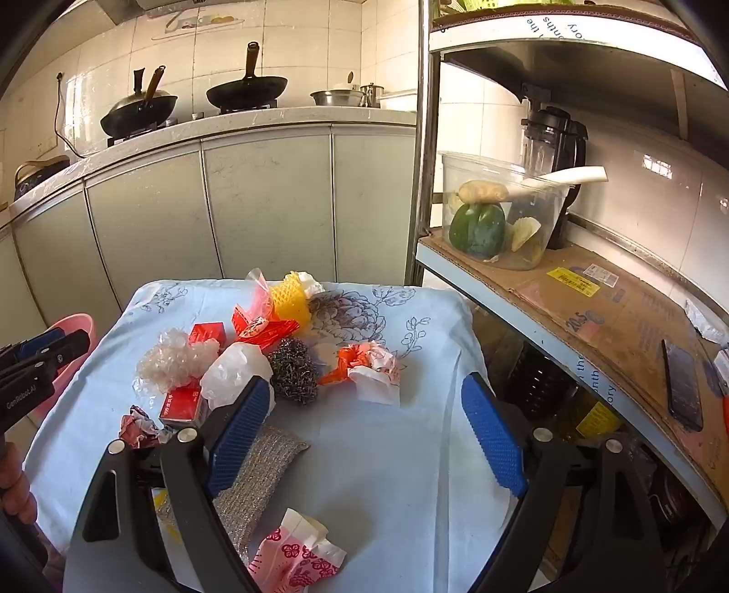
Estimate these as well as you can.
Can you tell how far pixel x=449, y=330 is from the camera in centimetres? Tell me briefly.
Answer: Around 31.4cm.
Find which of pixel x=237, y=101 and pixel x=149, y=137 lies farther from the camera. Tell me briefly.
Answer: Pixel x=237, y=101 is the more distant one.
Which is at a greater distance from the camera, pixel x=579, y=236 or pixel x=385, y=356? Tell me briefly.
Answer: I think pixel x=579, y=236.
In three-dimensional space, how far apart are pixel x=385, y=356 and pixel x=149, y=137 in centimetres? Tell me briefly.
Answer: 80.5cm
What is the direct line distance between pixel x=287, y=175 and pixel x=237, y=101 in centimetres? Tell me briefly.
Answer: The distance is about 38.2cm.
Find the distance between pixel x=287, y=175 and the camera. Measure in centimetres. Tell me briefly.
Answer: Estimated at 76.2cm.
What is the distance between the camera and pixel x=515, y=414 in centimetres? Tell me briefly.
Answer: Around 8.0cm.
